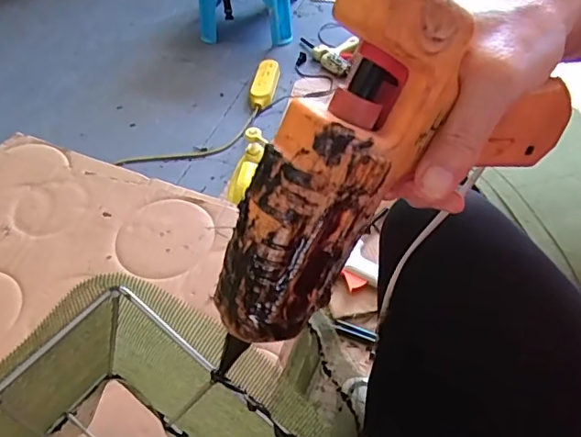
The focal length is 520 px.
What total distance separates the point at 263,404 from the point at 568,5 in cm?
22.6

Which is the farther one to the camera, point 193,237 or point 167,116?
point 167,116

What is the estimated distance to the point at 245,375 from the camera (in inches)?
9.98

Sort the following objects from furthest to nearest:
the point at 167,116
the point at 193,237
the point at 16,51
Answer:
the point at 16,51
the point at 167,116
the point at 193,237

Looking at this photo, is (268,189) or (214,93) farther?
(214,93)

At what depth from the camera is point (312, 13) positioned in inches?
67.20

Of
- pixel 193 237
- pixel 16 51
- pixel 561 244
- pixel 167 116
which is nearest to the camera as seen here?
pixel 193 237

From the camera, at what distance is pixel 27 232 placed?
2.070ft

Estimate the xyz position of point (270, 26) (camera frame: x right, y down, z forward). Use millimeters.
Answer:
(-59, -579, 1563)

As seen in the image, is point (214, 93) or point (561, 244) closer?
point (561, 244)

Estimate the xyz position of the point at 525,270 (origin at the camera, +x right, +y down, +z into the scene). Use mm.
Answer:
(224, 49, 495)

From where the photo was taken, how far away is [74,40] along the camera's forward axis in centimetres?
161.9

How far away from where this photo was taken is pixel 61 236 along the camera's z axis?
0.625 meters

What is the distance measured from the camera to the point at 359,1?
17.1 cm

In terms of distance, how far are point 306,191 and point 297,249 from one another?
0.98 inches

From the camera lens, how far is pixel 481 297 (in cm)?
53.1

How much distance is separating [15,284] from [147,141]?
0.753 m

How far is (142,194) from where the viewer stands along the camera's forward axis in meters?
0.662

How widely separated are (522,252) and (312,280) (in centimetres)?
34.0

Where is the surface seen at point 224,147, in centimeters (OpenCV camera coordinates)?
(-15.6, -17.0, 123.8)

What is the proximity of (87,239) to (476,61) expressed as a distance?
1.744 ft

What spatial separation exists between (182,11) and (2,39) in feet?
1.853

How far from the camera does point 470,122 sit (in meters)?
0.202
